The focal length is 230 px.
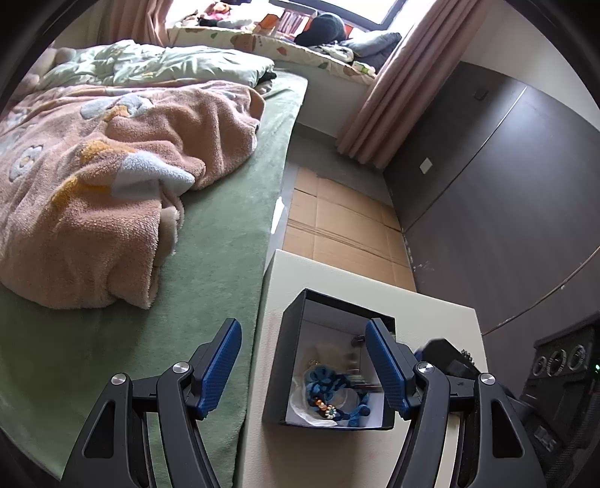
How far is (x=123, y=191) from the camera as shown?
6.36 inches

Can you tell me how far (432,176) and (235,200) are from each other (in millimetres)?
1219

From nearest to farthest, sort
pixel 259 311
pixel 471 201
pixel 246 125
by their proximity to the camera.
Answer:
pixel 259 311, pixel 246 125, pixel 471 201

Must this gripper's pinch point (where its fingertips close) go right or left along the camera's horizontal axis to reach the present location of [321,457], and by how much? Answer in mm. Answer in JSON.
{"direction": "right", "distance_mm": 20}

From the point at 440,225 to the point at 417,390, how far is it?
1.141m

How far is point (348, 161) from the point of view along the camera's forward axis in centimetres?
156.1

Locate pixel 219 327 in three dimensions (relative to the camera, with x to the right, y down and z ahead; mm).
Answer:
(-80, 64, 208)

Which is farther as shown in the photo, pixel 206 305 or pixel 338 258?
pixel 338 258

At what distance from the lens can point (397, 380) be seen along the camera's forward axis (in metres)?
0.072

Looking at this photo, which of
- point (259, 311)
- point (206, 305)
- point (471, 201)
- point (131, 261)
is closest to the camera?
point (131, 261)

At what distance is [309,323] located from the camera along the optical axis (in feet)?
0.799

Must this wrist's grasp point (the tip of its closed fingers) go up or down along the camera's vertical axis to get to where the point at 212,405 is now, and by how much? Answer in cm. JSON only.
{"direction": "down", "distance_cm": 1.8}

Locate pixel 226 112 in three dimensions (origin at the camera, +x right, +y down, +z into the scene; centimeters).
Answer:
(-12.5, -24.6, 31.1)

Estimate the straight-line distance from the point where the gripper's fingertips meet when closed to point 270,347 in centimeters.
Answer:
10.4

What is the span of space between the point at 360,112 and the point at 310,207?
0.771 m

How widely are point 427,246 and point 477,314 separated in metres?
0.471

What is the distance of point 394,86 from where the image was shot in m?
1.036

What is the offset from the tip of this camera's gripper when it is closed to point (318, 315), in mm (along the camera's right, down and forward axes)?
(17, 21, 100)

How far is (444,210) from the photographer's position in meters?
0.976

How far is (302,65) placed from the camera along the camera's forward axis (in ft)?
3.593

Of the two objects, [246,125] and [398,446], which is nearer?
[398,446]

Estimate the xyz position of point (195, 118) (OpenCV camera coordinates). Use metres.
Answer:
(-0.160, -0.215, 0.274)

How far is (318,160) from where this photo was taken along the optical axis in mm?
1407

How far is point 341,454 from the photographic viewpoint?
6.74 inches

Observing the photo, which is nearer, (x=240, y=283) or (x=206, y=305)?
(x=206, y=305)

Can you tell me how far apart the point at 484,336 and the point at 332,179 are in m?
1.143

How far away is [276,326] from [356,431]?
14.7 centimetres
